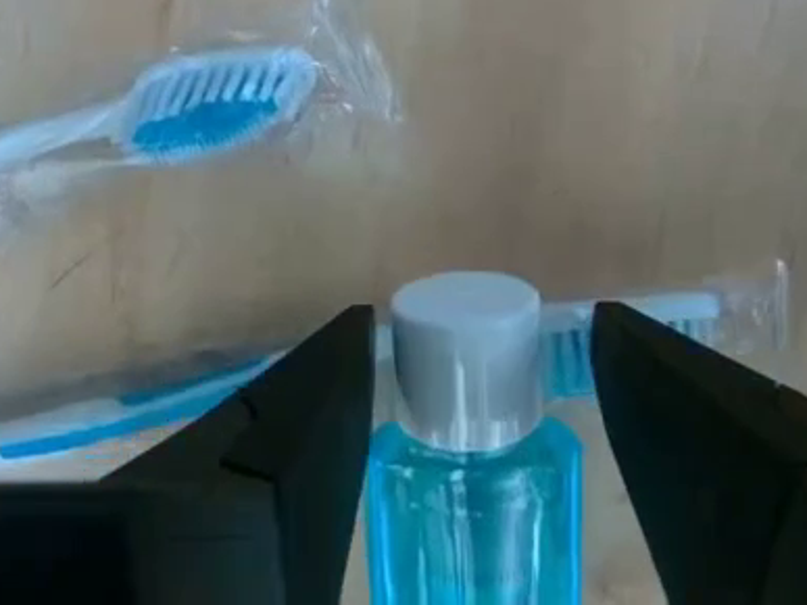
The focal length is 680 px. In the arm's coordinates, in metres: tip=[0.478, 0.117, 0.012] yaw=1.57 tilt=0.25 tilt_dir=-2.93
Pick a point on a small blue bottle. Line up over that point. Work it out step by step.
Small blue bottle: pixel (470, 460)
Spot straight below the gripper: (498, 339)
Offset right in the image ≈ -0.004 m
Offset up in the image ≈ -0.014 m
Image right, in the arm's axes = (cos(yaw), sin(yaw)) = (cos(1.57), sin(1.57)) = (0.001, 1.000)
Image up, in the arm's axes = (-sin(yaw), cos(yaw)) = (-1.000, 0.001)
Move = offset right × image right + offset up × image up = -0.004 × (0.001, 1.000) + (-0.014) × (-1.000, 0.001) = (0.014, -0.004) m
New position = tip + move = (0.478, 0.117) + (0.014, -0.004) = (0.492, 0.113) m
Distance to move = √(0.014² + (-0.004)²) = 0.015 m
Lined up to begin with (within 0.02 m)? 0.015 < 0.02, so yes
